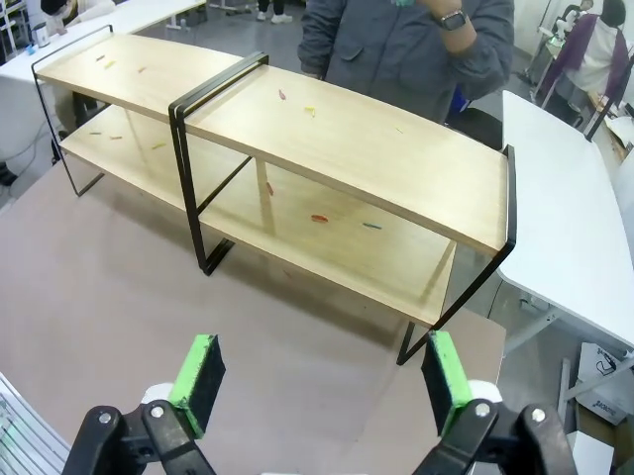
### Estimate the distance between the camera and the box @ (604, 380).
Around 113.1 centimeters

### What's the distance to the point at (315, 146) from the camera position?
Around 39.5 centimeters

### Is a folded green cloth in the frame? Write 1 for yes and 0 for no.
0

